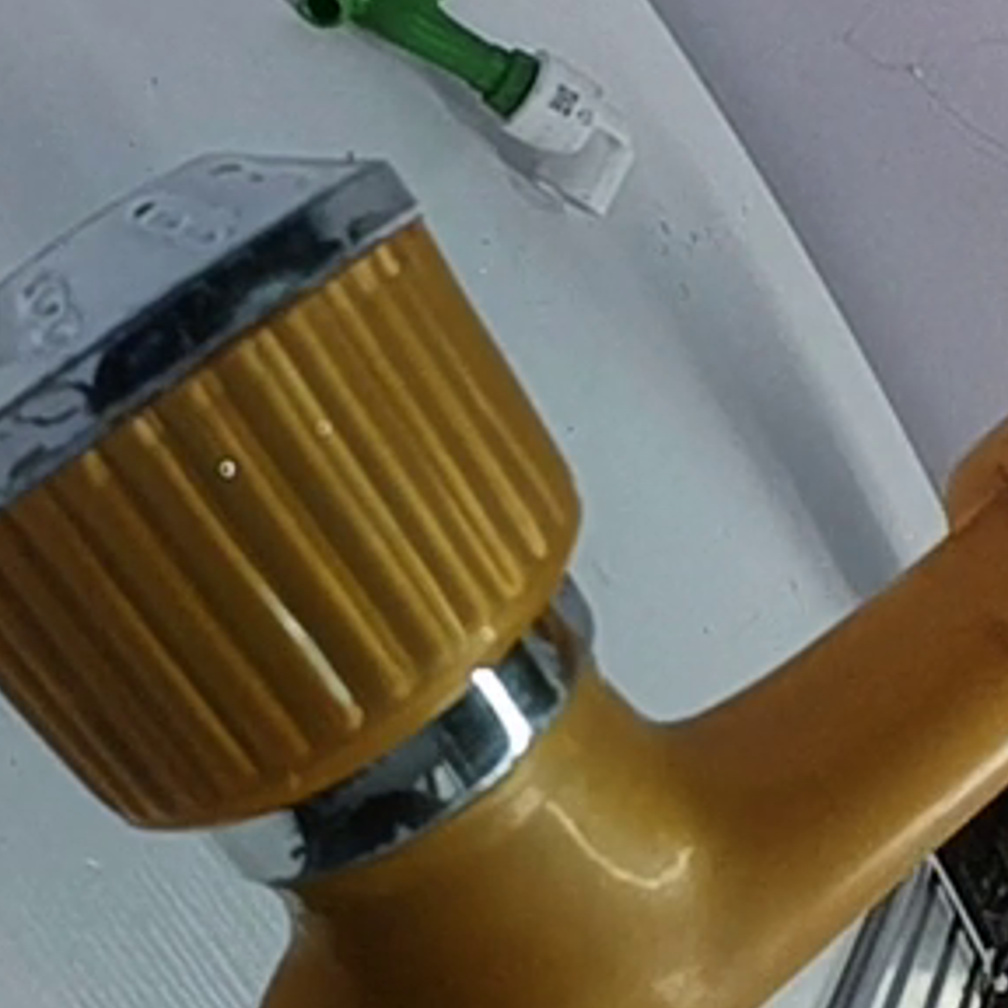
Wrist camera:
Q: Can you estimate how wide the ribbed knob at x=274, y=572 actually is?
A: approx. 22 millimetres
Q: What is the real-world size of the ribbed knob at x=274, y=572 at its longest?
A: approx. 33 millimetres
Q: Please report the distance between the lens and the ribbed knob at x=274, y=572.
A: approx. 59 millimetres
